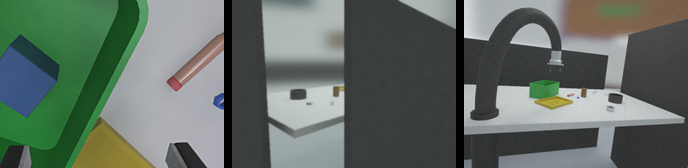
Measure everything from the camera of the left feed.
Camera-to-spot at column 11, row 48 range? 185 millimeters
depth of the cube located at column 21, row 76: 195 millimeters
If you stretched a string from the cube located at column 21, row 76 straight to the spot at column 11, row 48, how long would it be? 24 millimeters
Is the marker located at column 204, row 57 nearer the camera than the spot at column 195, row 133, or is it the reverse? the marker located at column 204, row 57
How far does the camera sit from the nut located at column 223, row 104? 292 millimeters
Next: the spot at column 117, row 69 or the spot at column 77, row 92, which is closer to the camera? the spot at column 117, row 69
